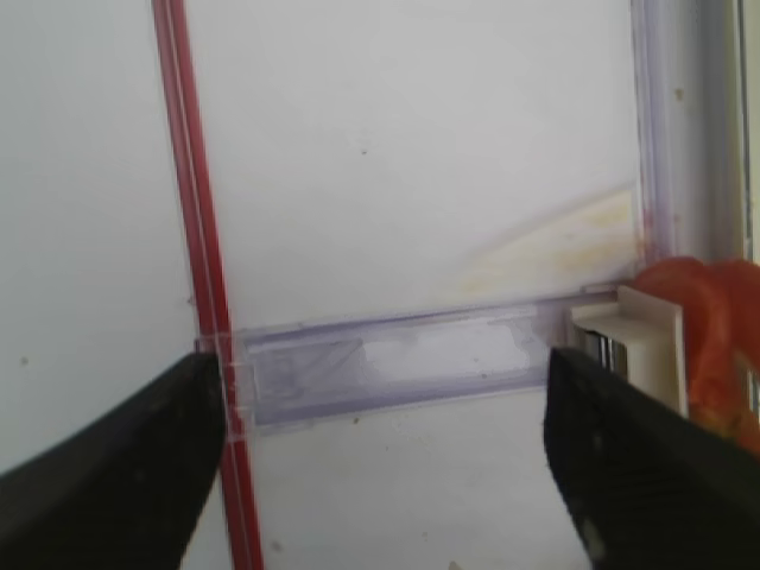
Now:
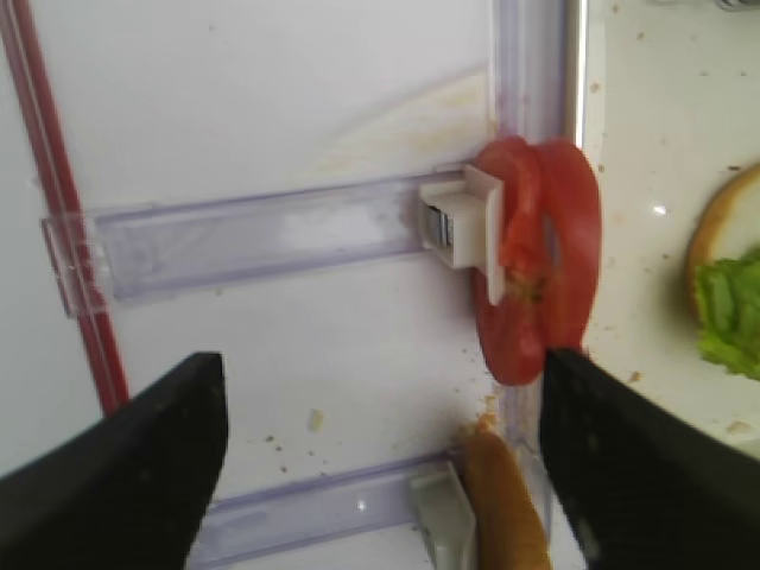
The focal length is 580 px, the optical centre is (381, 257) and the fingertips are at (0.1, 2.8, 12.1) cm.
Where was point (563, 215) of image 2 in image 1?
[757, 348]
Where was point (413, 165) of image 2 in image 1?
[559, 286]
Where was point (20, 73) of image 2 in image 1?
[189, 192]
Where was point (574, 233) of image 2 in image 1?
out of view
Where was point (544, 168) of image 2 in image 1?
[731, 292]
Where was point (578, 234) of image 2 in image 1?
out of view
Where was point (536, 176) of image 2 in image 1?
[724, 301]
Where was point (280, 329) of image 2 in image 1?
[418, 465]
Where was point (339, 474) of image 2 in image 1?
out of view
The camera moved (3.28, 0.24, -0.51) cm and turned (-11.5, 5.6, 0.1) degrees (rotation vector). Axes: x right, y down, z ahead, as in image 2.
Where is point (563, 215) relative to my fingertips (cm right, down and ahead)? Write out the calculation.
Same point in image 1: (757, 348)
Lens distortion: small
With the camera's turn undone = (757, 348) rotated by (11.5, -5.6, -0.1) degrees = (678, 228)
Parallax in x = 678 - 563 = 115 px
Pixels from centre = 678 - 381 = 297 px
Depth = (focal length × move right - pixels from centre × move ahead) / parallax = (580 × 3.28 - 297 × (-0.51)) / 115 = (1902.4 - (-151.47)) / 115 = 2053.87 / 115 = 17.9 cm
Right of the camera = (x - centre x) × depth / focal length = (563 - 381) × 17.9 / 580 = 5.6 cm
Down from the camera = (y - centre y) × depth / focal length = (215 - 257) × 17.9 / 580 = -1.3 cm
From the fingertips = (right, down, depth) - fingertips = (5.6, -1.3, 17.9) - (0.1, 2.8, 12.1) = (5.5, -4.1, 5.8) cm
Between the fingers? no
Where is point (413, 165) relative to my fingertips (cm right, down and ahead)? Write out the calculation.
Same point in image 1: (559, 286)
Lens distortion: small
With the camera's turn undone = (559, 286) rotated by (11.5, -5.6, -0.1) degrees = (500, 169)
Parallax in x = 500 - 413 = 87 px
Pixels from centre = 500 - 381 = 119 px
Depth = (focal length × move right - pixels from centre × move ahead) / parallax = (580 × 3.28 - 119 × (-0.51)) / 87 = (1902.4 - (-60.69)) / 87 = 1963.09 / 87 = 22.6 cm
Right of the camera = (x - centre x) × depth / focal length = (413 - 381) × 22.6 / 580 = 1.2 cm
Down from the camera = (y - centre y) × depth / focal length = (165 - 257) × 22.6 / 580 = -3.6 cm
From the fingertips = (right, down, depth) - fingertips = (1.2, -3.6, 22.6) - (0.1, 2.8, 12.1) = (1.1, -6.4, 10.5) cm
Between the fingers? no
